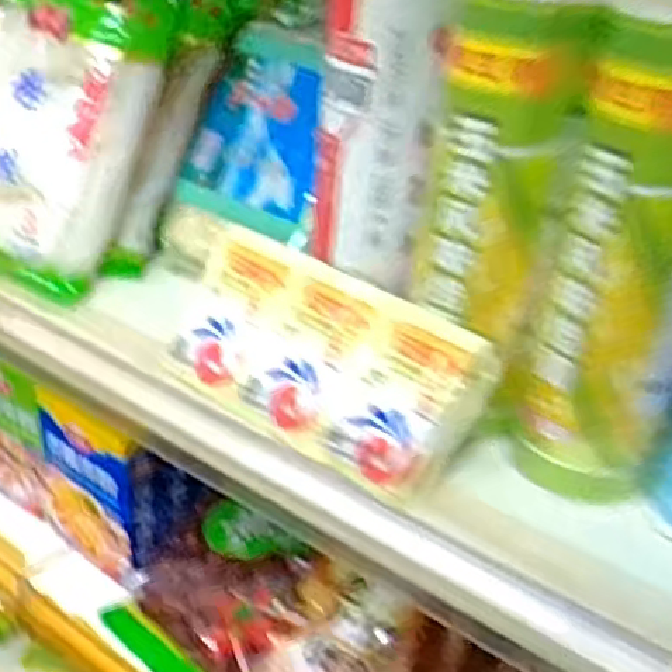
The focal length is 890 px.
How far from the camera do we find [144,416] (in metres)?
0.508

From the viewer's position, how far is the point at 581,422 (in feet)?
1.331

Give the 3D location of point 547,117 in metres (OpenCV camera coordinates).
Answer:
(0.089, -0.092, 0.394)

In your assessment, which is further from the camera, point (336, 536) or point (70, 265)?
point (70, 265)

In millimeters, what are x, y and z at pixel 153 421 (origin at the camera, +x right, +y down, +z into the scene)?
(-106, 50, 505)

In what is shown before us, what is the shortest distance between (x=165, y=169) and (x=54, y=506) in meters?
0.320

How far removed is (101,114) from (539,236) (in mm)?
280

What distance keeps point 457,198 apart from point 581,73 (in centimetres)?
7.0

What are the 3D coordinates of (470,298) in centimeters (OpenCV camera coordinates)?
(6.2, -1.7, 42.6)

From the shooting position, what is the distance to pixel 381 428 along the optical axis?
0.420 m

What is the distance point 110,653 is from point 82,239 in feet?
1.037

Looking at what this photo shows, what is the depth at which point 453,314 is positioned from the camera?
42.3 centimetres

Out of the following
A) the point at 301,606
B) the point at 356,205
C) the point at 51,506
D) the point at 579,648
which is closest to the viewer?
the point at 579,648

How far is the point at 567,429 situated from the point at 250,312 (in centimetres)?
17.3

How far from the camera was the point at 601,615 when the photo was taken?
1.194ft

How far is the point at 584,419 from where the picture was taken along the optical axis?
40.4cm

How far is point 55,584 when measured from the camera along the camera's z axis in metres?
0.747

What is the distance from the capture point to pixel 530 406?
425 millimetres

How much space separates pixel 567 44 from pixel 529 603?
9.12 inches

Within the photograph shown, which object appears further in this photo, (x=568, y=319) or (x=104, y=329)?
(x=104, y=329)

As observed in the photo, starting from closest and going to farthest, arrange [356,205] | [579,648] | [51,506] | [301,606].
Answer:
1. [579,648]
2. [356,205]
3. [301,606]
4. [51,506]

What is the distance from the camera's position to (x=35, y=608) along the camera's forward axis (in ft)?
2.256

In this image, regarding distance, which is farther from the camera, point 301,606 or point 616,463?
point 301,606
